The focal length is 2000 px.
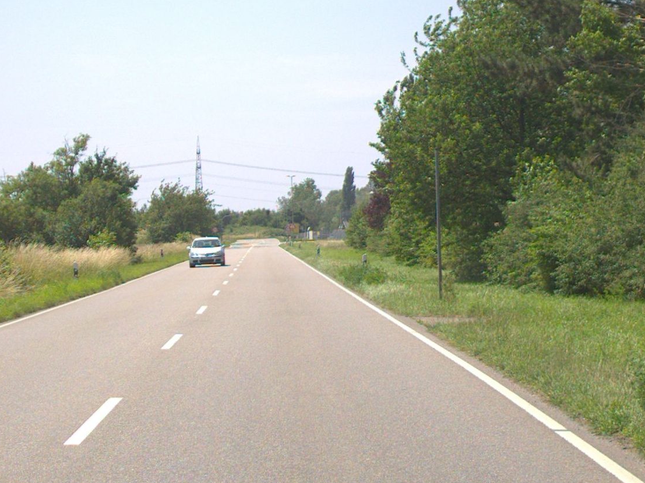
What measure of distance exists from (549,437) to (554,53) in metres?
49.2

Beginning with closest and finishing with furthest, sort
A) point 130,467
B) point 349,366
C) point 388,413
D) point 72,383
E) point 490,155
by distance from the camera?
point 130,467
point 388,413
point 72,383
point 349,366
point 490,155

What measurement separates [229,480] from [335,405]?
525cm

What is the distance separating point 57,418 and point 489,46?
46.9 meters

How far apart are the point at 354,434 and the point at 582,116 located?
4786 cm

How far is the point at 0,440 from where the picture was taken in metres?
14.7

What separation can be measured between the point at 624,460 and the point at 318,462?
2037mm

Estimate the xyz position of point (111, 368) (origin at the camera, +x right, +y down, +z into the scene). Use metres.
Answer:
(-2.33, 1.39, 21.99)

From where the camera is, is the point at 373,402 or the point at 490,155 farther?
the point at 490,155

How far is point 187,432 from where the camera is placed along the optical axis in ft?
49.5

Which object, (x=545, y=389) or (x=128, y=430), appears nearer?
(x=128, y=430)

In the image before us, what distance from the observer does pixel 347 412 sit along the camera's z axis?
16.6 meters

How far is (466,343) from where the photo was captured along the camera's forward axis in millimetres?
26542

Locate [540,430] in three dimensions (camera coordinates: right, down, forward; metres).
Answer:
(1.67, 1.44, 15.30)

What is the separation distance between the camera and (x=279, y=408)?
1701 centimetres

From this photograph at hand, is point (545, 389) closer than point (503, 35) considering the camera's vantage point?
Yes

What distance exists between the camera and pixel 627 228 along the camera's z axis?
134 feet

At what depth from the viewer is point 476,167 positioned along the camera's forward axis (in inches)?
2421

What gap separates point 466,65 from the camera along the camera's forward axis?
203ft

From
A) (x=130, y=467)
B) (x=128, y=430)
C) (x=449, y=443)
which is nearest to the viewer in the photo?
(x=130, y=467)

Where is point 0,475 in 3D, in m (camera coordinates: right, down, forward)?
(-2.00, 1.45, 12.38)

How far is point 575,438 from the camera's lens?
1460 centimetres

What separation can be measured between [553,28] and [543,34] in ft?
1.21
